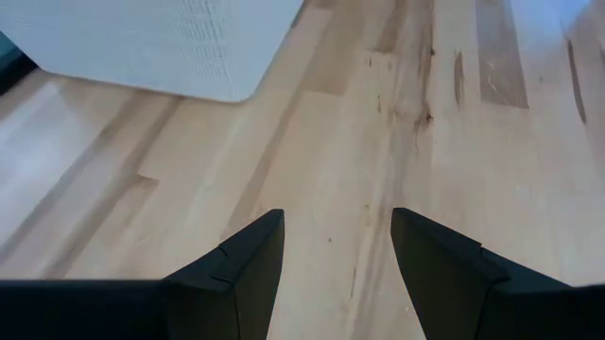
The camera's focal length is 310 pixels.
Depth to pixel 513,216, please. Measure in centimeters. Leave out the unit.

23.1

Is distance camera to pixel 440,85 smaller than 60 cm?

Yep.

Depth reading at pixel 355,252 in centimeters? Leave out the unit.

22.0

